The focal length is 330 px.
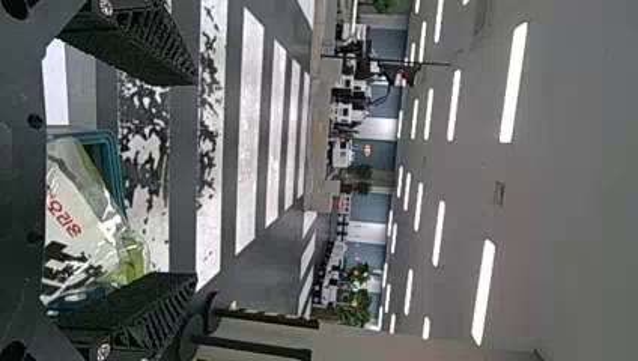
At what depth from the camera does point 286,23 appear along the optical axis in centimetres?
416.0

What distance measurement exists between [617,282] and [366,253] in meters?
13.276

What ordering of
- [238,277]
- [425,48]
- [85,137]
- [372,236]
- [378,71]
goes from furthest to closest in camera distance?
[372,236] > [378,71] > [425,48] > [238,277] > [85,137]

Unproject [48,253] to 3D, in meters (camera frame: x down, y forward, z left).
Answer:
(0.050, 0.215, 0.180)

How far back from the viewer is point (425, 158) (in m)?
8.278

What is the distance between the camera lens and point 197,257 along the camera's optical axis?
2.366 meters

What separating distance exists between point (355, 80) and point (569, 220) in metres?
7.831

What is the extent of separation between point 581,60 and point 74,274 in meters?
3.271

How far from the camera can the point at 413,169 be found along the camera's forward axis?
1002.1 centimetres

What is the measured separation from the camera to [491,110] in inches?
164.39

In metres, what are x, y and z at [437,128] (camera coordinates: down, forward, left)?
(-1.114, 7.187, -2.601)

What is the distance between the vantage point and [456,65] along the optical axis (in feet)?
19.682

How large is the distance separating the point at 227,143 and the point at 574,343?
9.752 ft

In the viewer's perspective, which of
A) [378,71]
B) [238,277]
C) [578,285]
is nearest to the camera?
[578,285]

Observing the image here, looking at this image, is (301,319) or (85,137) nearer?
(85,137)

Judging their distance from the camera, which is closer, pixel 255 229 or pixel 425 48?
pixel 255 229

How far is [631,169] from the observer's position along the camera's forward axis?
1.931 meters

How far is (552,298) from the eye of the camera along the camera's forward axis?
2547mm

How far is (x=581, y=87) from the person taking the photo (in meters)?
2.440

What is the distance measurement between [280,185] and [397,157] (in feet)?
34.154

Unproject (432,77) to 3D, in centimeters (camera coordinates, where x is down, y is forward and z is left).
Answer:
(-255.5, 817.0, -284.8)

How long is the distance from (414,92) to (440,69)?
3.363 meters
